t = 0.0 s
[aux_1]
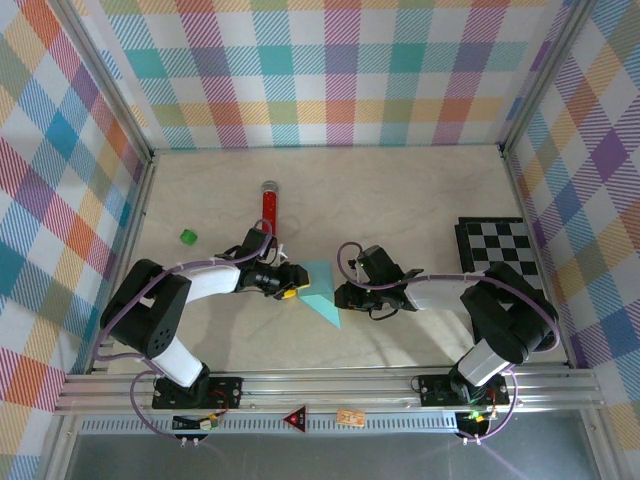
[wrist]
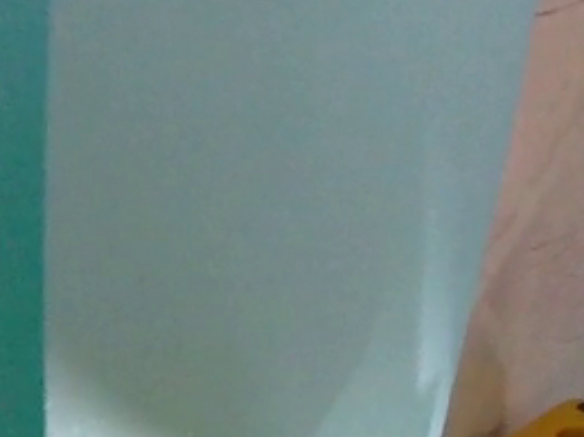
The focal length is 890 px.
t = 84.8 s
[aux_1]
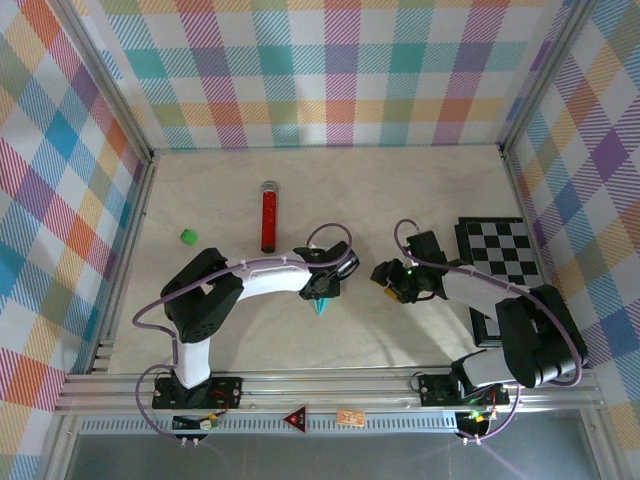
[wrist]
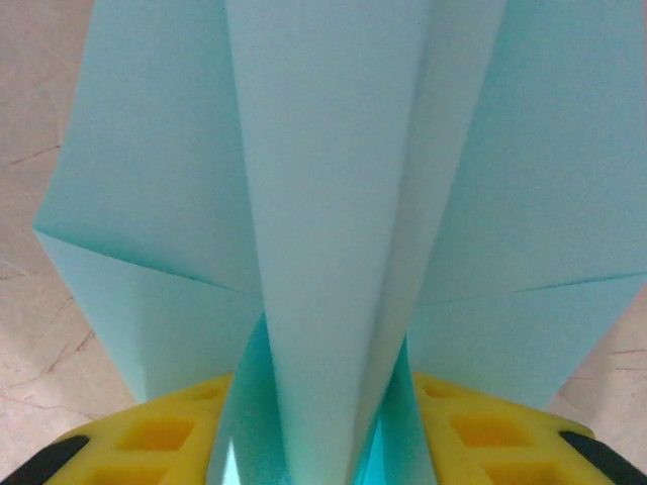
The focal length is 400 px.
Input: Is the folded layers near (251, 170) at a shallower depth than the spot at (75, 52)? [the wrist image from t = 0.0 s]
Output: no
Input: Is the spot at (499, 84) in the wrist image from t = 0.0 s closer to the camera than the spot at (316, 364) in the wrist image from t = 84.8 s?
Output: no
